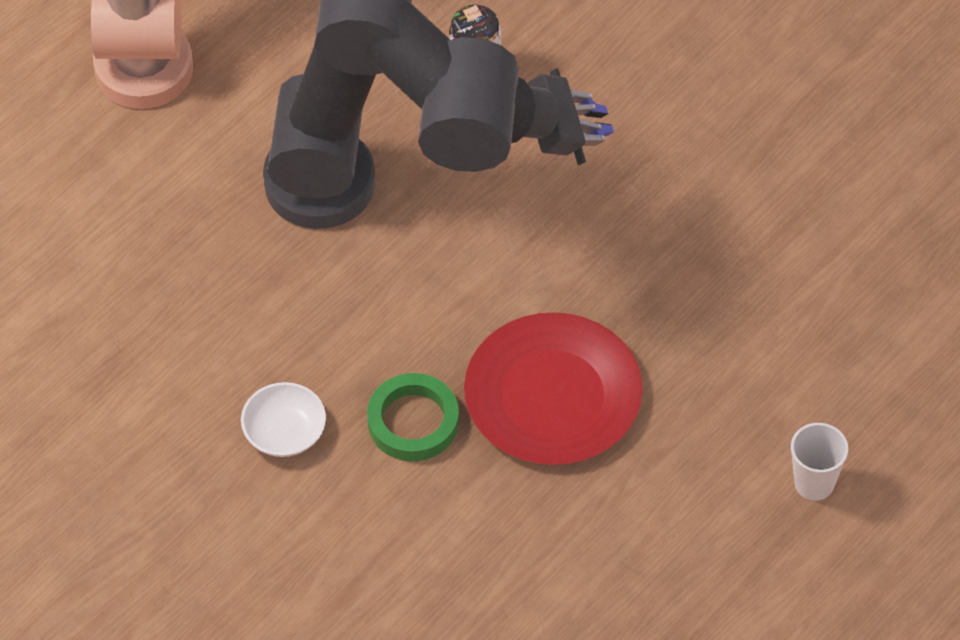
<question>Checking: how far is the bowl @ (283, 419) from the plate @ (553, 388), in m?</question>
<answer>Approx. 0.33 metres.</answer>
<question>what is distance of the cup @ (817, 459) to the camera
Give it in m.</question>
<answer>Approx. 4.10 metres.</answer>
<question>Give me the depth of the plate @ (553, 388). Give it in m.</question>
<answer>Approx. 4.17 metres.</answer>
